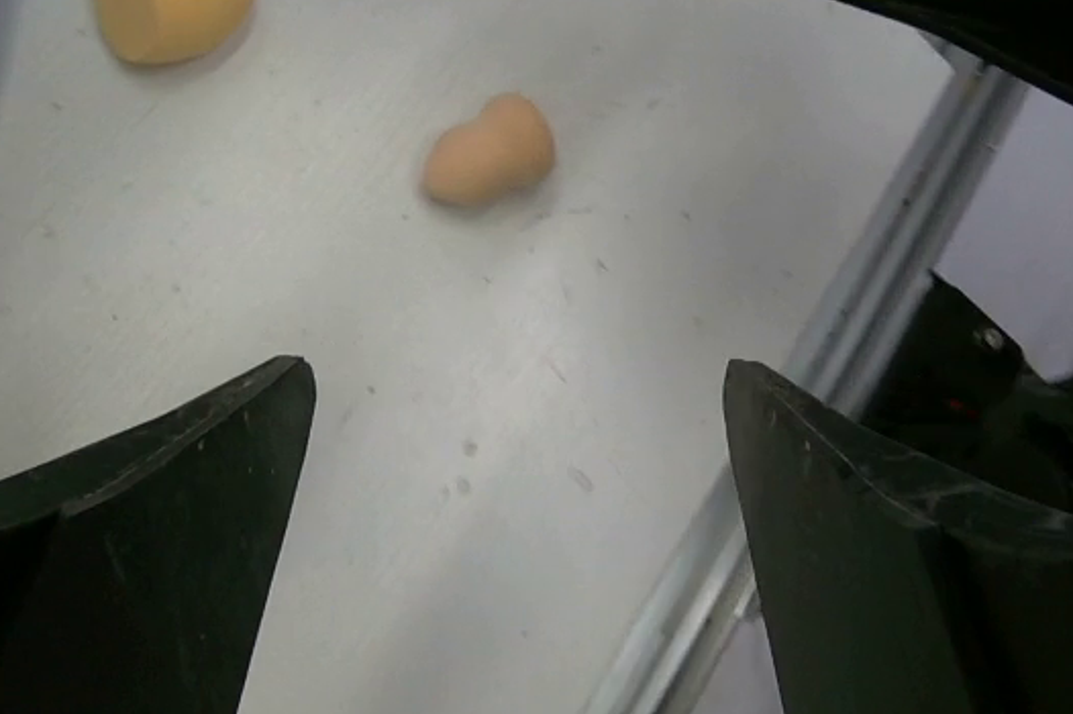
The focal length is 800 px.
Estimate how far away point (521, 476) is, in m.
0.341
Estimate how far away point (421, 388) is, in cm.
33.1
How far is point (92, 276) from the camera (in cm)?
29.4
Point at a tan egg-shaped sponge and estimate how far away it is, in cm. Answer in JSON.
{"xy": [172, 3], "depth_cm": 28.0}
